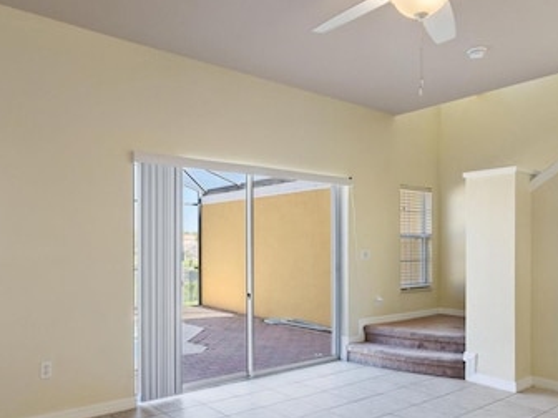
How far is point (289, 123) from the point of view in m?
5.12

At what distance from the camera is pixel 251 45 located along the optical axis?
4.00 m

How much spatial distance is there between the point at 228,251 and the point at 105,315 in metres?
4.24

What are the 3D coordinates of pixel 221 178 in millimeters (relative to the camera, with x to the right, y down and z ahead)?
(-878, -443, 7100)

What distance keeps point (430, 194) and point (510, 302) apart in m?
2.74

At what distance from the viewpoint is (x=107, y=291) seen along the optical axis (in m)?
3.69

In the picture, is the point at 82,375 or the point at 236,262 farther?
the point at 236,262

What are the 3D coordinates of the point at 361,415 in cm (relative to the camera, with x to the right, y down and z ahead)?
(64, 165, 369)

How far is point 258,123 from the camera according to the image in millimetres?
4827

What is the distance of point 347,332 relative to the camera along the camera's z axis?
5574 millimetres

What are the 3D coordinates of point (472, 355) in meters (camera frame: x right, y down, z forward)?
(1.87, 1.45, 4.65)

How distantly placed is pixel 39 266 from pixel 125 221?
2.47 feet

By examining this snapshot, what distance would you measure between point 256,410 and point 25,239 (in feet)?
7.34

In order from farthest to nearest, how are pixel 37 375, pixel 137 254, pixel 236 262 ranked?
pixel 236 262 > pixel 137 254 > pixel 37 375

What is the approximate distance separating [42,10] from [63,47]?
0.93ft

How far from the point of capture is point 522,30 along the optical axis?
12.5ft

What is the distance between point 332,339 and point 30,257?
11.8 feet

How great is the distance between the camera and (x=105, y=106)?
3.78m

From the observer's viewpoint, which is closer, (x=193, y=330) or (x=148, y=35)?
(x=148, y=35)

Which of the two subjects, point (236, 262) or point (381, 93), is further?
point (236, 262)

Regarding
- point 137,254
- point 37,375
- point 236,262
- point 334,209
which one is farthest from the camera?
point 236,262

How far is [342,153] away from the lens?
18.6 feet

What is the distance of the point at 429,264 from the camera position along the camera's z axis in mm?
6862
